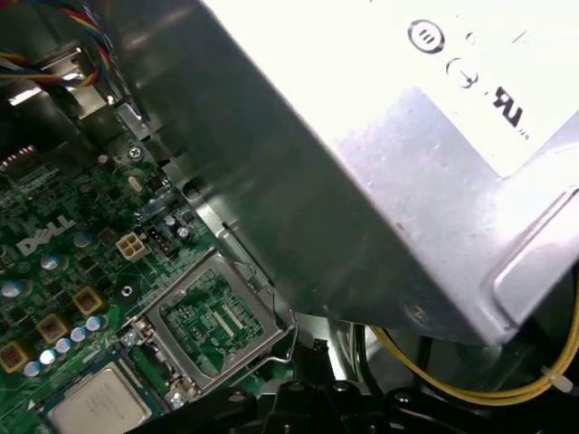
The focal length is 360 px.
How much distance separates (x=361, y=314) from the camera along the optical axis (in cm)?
9.1

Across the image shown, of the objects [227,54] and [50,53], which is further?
[50,53]

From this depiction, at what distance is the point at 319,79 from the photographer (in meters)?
0.053

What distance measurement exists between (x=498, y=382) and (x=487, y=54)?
206mm

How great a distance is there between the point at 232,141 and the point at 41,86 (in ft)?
0.388

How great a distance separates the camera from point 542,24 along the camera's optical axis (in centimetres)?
6.2

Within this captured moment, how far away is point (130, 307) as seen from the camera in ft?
0.563

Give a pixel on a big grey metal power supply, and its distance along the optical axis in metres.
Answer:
(362, 135), 0.052 metres

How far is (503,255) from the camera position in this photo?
5.1cm

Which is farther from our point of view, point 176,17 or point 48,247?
point 48,247

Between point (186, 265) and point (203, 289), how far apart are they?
1.5 cm

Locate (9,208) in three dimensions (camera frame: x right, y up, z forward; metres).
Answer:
(-0.137, 0.006, 0.173)

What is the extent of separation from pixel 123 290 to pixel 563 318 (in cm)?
24.2

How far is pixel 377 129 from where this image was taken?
0.052 metres

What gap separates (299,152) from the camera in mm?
59

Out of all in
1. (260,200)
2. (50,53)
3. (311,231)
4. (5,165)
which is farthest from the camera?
(5,165)

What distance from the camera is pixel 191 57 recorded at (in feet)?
0.235

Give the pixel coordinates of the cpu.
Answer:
(95, 401)

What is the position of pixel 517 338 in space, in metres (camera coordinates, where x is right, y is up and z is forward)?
(0.136, -0.070, 0.211)
